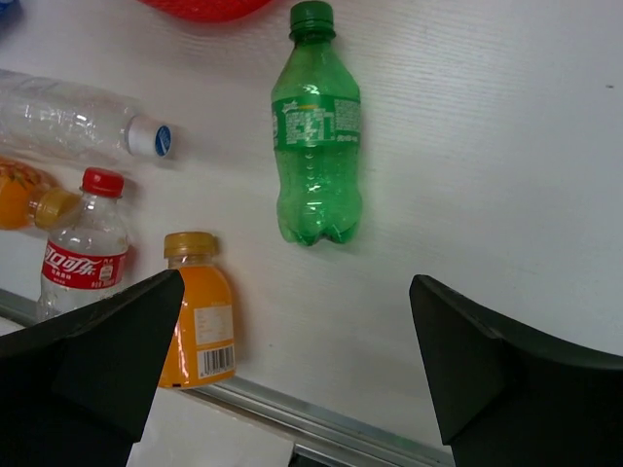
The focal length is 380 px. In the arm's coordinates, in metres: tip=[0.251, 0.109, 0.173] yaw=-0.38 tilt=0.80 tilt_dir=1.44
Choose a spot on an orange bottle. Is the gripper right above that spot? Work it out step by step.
Orange bottle: at (197, 322)
Where the gripper would land: (346, 242)
Offset right in the image ≈ -0.106 m
Offset up in the image ≈ -0.061 m
Image right, in the arm's axes = (cos(yaw), sin(yaw)) = (cos(-0.38), sin(-0.38)) = (0.929, -0.371)
Image up, in the arm's axes = (-sin(yaw), cos(yaw)) = (0.371, 0.929)
Move = offset right × image right + offset up × image up = -0.106 × (0.929, -0.371) + (-0.061) × (0.371, 0.929) = (-0.121, -0.017) m
Target = tip + move = (0.251, 0.109) + (-0.121, -0.017) = (0.130, 0.092) m
Length of the move = √((-0.121)² + (-0.017)²) = 0.122 m
Lined up (within 0.02 m)? 0.122 ≥ 0.02, so no
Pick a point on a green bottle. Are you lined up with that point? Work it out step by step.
Green bottle: at (316, 146)
Where the gripper would land: (346, 242)
Offset right in the image ≈ -0.016 m
Offset up in the image ≈ 0.064 m
Image right, in the arm's axes = (cos(yaw), sin(yaw)) = (cos(-0.38), sin(-0.38)) = (0.929, -0.371)
Image up, in the arm's axes = (-sin(yaw), cos(yaw)) = (0.371, 0.929)
Move = offset right × image right + offset up × image up = -0.016 × (0.929, -0.371) + 0.064 × (0.371, 0.929) = (0.009, 0.065) m
Target = tip + move = (0.251, 0.109) + (0.009, 0.065) = (0.260, 0.174) m
Length of the move = √(0.009² + 0.065²) = 0.066 m
Lined up (within 0.02 m)? 0.066 ≥ 0.02, so no
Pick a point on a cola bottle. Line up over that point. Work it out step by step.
Cola bottle: at (83, 257)
Where the gripper would land: (346, 242)
Offset right in the image ≈ -0.212 m
Offset up in the image ≈ -0.018 m
Image right, in the arm's axes = (cos(yaw), sin(yaw)) = (cos(-0.38), sin(-0.38)) = (0.929, -0.371)
Image up, in the arm's axes = (-sin(yaw), cos(yaw)) = (0.371, 0.929)
Move = offset right × image right + offset up × image up = -0.212 × (0.929, -0.371) + (-0.018) × (0.371, 0.929) = (-0.204, 0.062) m
Target = tip + move = (0.251, 0.109) + (-0.204, 0.062) = (0.047, 0.171) m
Length of the move = √((-0.204)² + 0.062²) = 0.213 m
Lined up before the move (within 0.02 m)? 0.213 ≥ 0.02, so no
